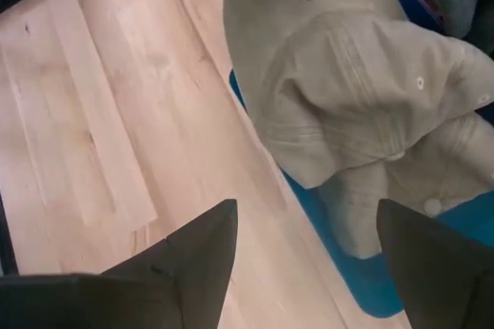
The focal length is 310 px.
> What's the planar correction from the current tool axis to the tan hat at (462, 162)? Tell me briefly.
Go 14.1 centimeters to the right and 3.7 centimeters down.
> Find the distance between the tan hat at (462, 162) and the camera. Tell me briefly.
Depth: 25.8 centimeters.
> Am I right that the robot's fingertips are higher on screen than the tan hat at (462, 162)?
No.
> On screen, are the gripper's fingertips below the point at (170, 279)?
No.
